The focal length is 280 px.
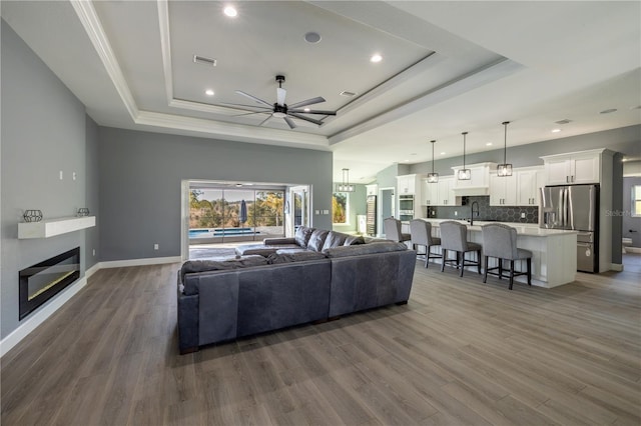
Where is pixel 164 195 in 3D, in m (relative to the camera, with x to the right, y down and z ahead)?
(-3.51, -0.39, 6.38)

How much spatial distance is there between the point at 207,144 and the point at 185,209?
1.63 m

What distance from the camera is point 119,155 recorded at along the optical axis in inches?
235

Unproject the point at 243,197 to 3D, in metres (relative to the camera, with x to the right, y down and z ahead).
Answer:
(-3.08, -0.62, 11.38)

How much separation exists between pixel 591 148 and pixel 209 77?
7711mm

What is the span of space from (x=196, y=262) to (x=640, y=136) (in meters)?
8.03

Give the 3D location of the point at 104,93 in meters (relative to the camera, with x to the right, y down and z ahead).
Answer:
(-3.15, -1.75, 4.14)

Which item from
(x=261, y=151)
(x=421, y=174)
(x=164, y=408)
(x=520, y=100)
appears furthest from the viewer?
(x=421, y=174)

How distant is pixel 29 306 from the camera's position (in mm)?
2939

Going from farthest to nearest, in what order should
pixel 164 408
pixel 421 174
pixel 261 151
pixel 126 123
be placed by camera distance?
pixel 421 174
pixel 261 151
pixel 126 123
pixel 164 408

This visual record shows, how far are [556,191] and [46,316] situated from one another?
350 inches

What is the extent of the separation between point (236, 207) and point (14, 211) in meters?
8.60

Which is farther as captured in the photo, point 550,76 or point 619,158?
point 619,158

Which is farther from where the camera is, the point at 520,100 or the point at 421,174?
the point at 421,174

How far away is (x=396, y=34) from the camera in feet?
9.18

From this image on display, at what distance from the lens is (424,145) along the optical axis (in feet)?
24.0

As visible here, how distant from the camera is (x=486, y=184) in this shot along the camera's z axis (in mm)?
7609

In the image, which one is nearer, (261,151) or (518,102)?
(518,102)

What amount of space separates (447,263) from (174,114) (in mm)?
6569

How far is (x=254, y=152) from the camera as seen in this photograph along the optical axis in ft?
23.7

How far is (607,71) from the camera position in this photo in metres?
3.34

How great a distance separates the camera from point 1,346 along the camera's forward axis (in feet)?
8.12

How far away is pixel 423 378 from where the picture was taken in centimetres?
218
